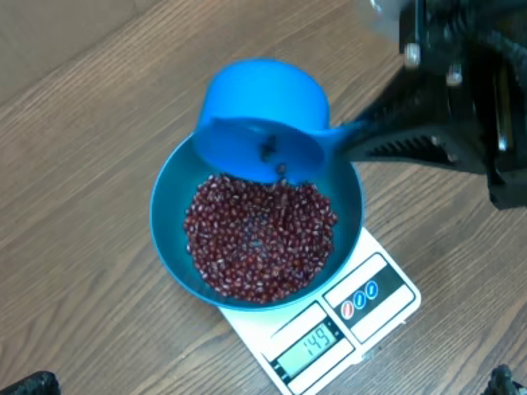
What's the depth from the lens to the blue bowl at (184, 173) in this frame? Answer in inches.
14.8 in
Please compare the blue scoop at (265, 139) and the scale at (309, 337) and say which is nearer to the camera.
the blue scoop
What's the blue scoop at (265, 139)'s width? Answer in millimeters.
82 mm
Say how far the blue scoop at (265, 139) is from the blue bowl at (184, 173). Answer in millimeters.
117 mm
